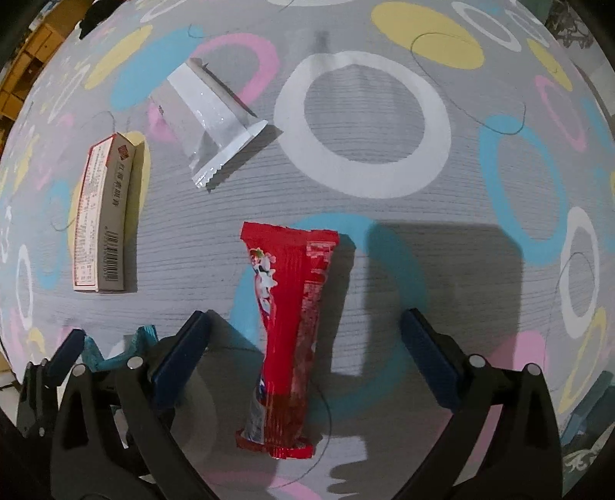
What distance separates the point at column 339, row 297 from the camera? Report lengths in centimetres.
It's 10 cm away.

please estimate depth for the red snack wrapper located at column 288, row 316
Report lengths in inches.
3 in.

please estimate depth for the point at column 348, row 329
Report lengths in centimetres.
Approximately 10 cm.

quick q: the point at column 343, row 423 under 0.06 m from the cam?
no

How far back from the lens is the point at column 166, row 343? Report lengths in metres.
0.08 m.

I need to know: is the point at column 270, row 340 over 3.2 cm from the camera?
yes

